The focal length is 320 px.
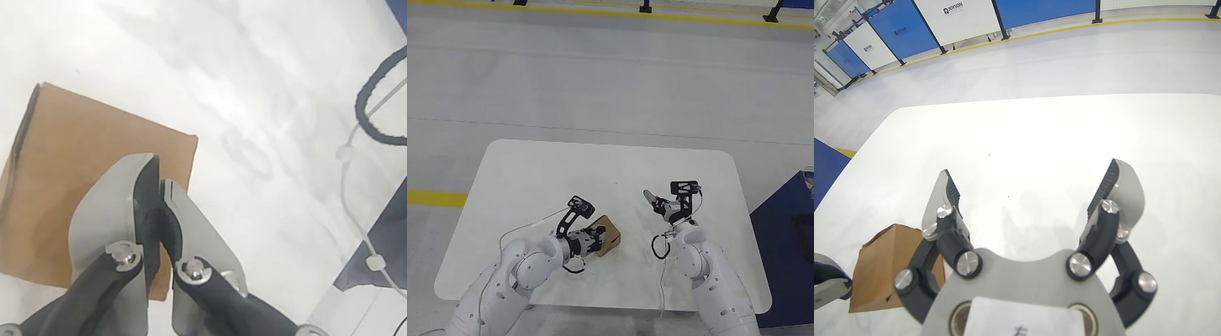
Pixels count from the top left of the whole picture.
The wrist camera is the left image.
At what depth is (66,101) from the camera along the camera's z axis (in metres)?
0.134

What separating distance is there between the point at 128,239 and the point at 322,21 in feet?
1.271

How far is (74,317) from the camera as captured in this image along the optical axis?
7.2 cm

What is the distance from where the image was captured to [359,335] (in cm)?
124.2

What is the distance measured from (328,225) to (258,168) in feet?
0.316

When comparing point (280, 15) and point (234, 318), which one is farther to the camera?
point (280, 15)

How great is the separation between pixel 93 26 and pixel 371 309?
1466 mm

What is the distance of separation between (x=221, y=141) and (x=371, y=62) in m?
0.271

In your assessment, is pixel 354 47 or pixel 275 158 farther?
pixel 354 47

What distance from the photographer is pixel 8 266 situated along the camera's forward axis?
0.119 m

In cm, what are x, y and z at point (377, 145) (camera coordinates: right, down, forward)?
(20.3, -2.5, 39.9)

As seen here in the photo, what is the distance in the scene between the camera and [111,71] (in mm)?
243

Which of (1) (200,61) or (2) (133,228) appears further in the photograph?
(1) (200,61)

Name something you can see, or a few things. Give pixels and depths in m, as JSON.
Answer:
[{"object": "carton", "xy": [67, 168], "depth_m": 0.131}]

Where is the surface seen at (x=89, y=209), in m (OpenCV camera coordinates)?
(-0.040, 0.014, 0.108)

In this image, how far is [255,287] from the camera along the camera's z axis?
266 mm

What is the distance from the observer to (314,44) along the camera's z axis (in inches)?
14.90

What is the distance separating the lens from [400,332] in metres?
1.354
